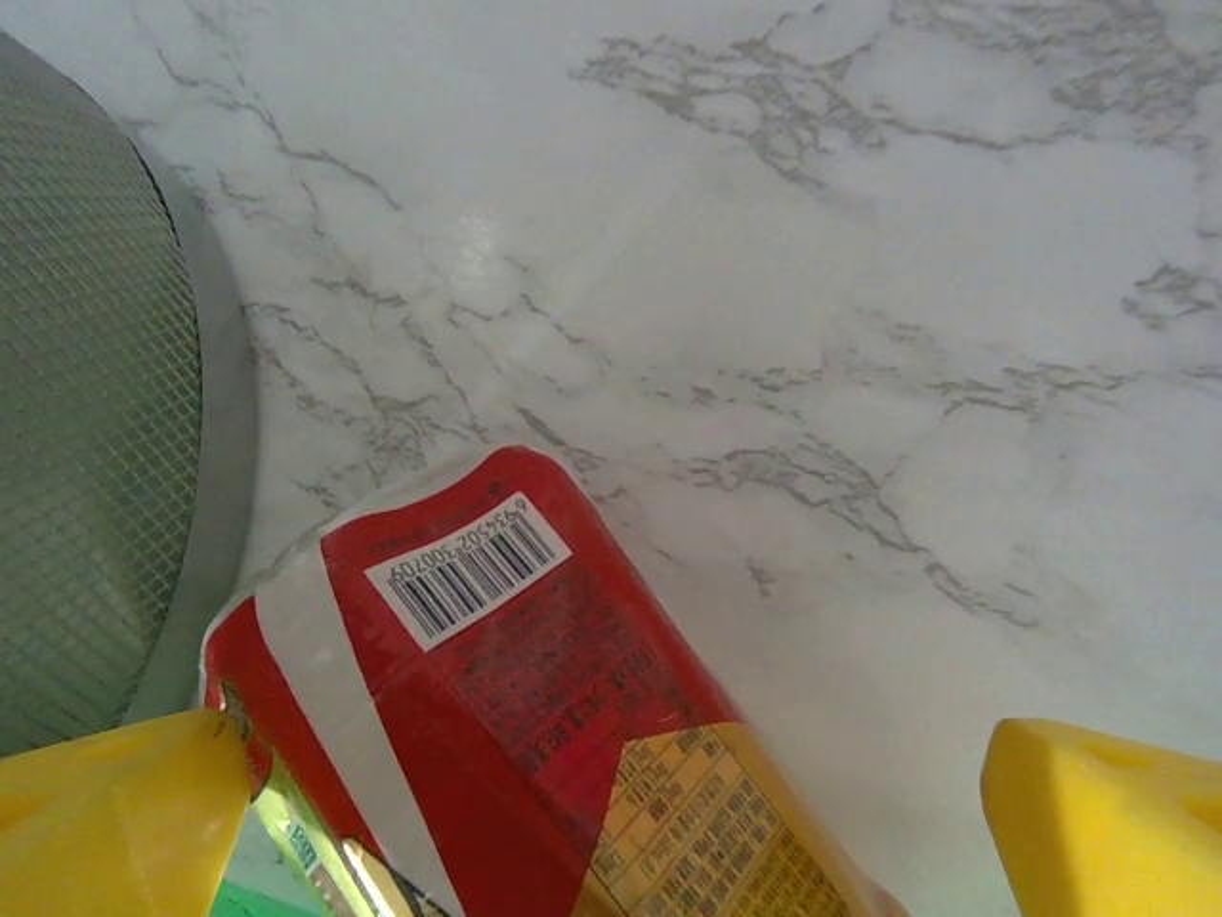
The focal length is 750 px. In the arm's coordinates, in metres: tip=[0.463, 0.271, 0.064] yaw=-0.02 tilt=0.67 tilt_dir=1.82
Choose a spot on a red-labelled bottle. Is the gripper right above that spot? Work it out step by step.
Red-labelled bottle: at (516, 707)
Spot straight below the gripper: (615, 755)
Offset right in the picture ≈ -0.008 m
Offset up in the picture ≈ 0.007 m
Picture right, in the arm's axes = (cos(yaw), sin(yaw)) = (cos(-0.02), sin(-0.02)) = (1.000, -0.020)
Picture up, in the arm's axes = (-sin(yaw), cos(yaw)) = (0.020, 1.000)
Move = offset right × picture right + offset up × picture up = -0.008 × (1.000, -0.020) + 0.007 × (0.020, 1.000) = (-0.008, 0.007) m
New position = tip + move = (0.463, 0.271) + (-0.008, 0.007) = (0.455, 0.278) m
Distance to move = √((-0.008)² + 0.007²) = 0.011 m
Lined up (within 0.02 m)? 0.011 < 0.02, so yes
